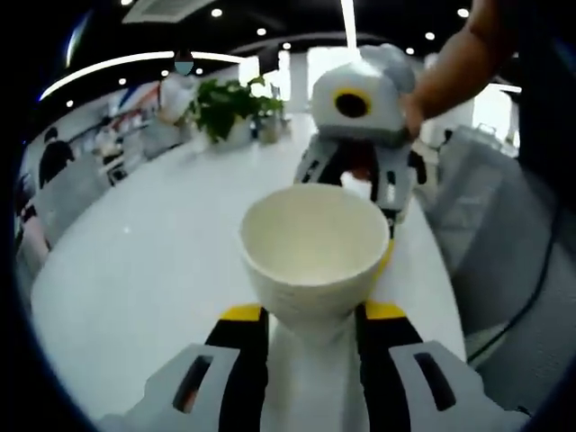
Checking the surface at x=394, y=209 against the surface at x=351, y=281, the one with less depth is the surface at x=351, y=281.
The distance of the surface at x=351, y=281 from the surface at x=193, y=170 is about sixty-one centimetres.
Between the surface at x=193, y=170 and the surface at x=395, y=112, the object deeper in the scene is the surface at x=193, y=170.
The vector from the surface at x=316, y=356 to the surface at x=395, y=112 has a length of twenty centimetres.
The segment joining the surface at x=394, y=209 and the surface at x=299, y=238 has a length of seven centimetres.
